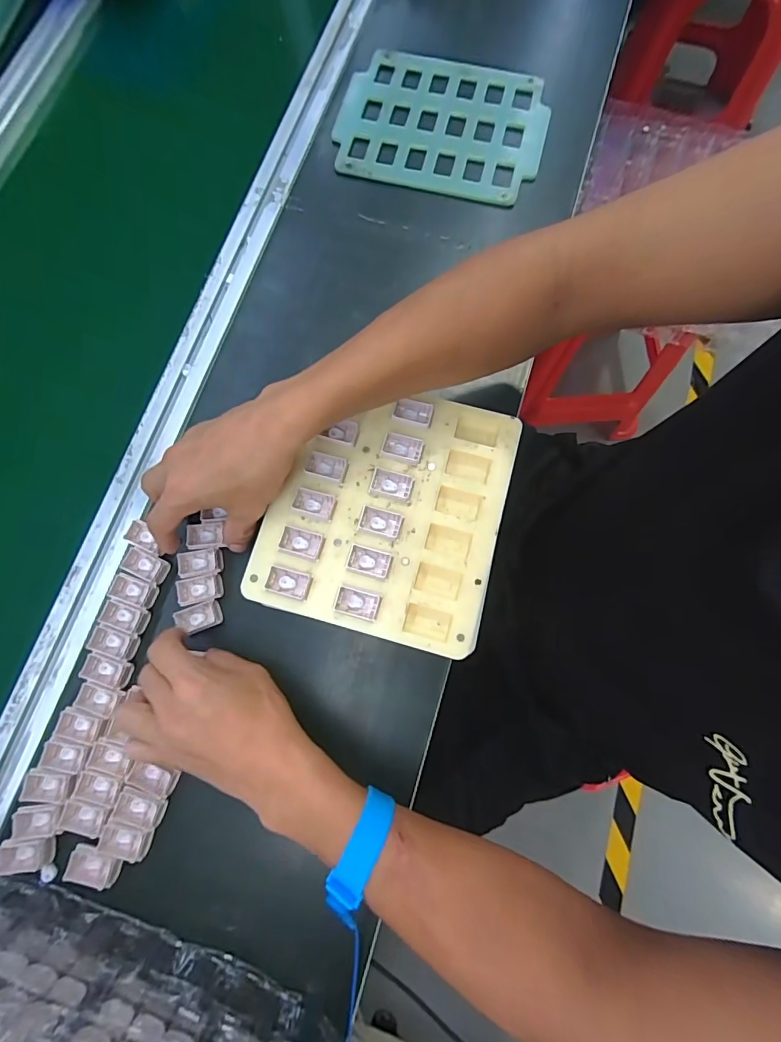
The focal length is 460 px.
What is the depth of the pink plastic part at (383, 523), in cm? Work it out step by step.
Edges: (361, 515), (401, 529)
Real span ≈ 3.3 cm
Span in pixels = √((401 − 361)² + (529 − 515)²) = 42 px
Depth = focal length × real span / span in pixels = 460 × 3.3 / 42 = 36.1 cm
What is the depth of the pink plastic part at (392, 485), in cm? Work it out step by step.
Edges: (371, 480), (412, 490)
Real span ≈ 3.4 cm
Span in pixels = √((412 − 371)² + (490 − 480)²) = 42 px
Depth = focal length × real span / span in pixels = 460 × 3.4 / 42 = 37.2 cm
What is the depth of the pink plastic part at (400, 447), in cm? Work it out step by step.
Edges: (384, 442), (422, 453)
Real span ≈ 3.3 cm
Span in pixels = √((422 − 384)² + (453 − 442)²) = 40 px
Depth = focal length × real span / span in pixels = 460 × 3.3 / 40 = 38.0 cm
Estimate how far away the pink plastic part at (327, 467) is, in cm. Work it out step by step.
Edges: (305, 459), (345, 473)
Real span ≈ 3.4 cm
Span in pixels = √((345 − 305)² + (473 − 459)²) = 42 px
Depth = focal length × real span / span in pixels = 460 × 3.4 / 42 = 37.2 cm
